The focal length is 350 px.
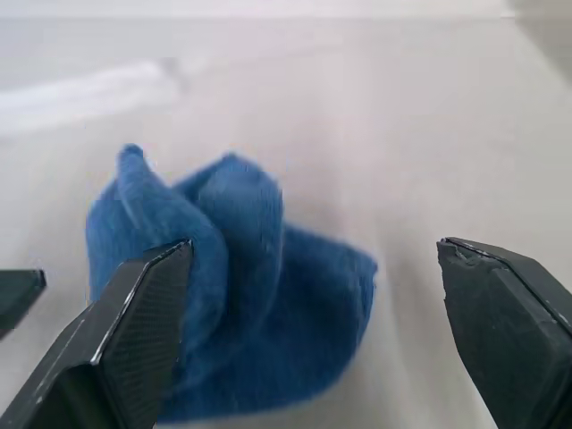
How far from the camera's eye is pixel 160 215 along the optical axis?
3.87 inches

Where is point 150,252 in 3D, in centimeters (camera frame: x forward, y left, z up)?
(8.1, 3.1, -0.9)

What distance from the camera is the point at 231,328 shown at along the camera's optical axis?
3.81 inches

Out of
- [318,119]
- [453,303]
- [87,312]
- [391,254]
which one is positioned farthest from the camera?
[318,119]

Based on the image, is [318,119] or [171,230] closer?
[171,230]

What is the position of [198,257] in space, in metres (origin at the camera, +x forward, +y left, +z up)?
(0.095, 0.023, -0.011)

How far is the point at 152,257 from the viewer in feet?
0.252

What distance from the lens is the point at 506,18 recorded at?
212 mm

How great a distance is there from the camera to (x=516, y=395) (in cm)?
6.3

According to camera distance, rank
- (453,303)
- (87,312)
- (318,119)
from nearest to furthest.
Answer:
(87,312) → (453,303) → (318,119)

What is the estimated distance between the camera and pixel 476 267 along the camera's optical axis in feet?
0.255

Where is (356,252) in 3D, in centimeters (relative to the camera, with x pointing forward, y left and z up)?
(12.8, -2.6, -1.3)

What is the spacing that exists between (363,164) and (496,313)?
10.5 centimetres

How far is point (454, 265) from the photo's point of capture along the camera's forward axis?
0.288 feet

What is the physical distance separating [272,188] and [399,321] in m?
0.059

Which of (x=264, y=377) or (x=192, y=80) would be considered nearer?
(x=264, y=377)

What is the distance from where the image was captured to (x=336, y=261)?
0.351 feet

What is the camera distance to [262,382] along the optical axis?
9.3 cm

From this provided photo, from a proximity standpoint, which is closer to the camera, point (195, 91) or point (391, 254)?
point (391, 254)

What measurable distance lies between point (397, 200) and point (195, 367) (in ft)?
0.333

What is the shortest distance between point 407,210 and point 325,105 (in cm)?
8.3

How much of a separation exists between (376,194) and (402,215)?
0.016 meters
